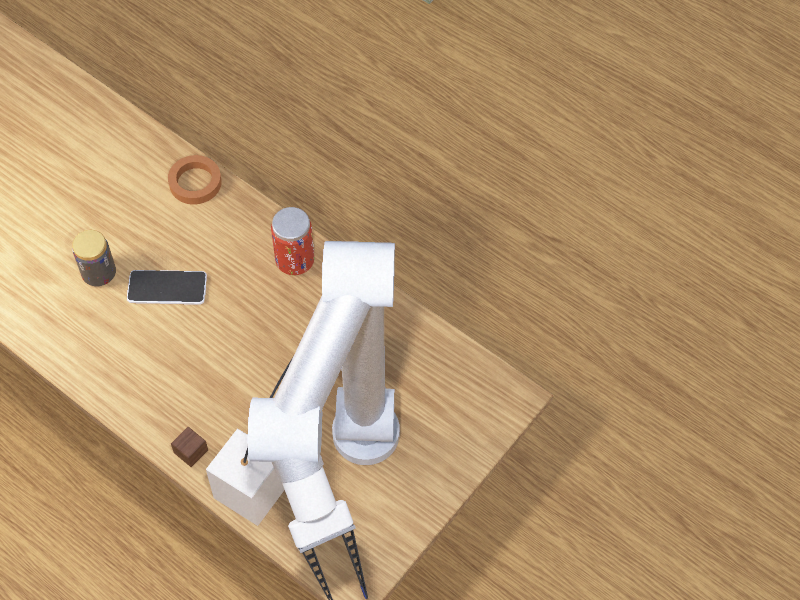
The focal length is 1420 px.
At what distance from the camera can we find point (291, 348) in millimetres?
2847

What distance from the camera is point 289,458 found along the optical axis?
7.148ft

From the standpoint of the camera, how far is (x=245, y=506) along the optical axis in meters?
2.601

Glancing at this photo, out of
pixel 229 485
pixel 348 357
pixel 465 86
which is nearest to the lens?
pixel 348 357

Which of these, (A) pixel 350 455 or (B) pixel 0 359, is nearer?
(A) pixel 350 455

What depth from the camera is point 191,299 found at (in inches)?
113.89

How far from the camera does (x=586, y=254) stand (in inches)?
150.66

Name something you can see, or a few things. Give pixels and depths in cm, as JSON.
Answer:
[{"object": "jar", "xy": [292, 241], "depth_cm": 282.3}]

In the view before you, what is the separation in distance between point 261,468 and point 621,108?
1947 millimetres

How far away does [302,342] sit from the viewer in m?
2.177

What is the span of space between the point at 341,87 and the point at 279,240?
1375 millimetres

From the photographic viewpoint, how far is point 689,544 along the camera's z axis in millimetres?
3415

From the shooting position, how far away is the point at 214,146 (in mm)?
4000

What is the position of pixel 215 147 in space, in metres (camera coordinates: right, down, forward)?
(-0.518, -0.428, 3.998)

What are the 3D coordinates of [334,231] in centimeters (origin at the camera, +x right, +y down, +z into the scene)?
(-17.8, -18.6, 385.9)

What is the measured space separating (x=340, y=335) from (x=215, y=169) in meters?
0.989

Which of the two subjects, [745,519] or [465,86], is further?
[465,86]

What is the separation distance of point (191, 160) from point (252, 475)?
80.6 centimetres
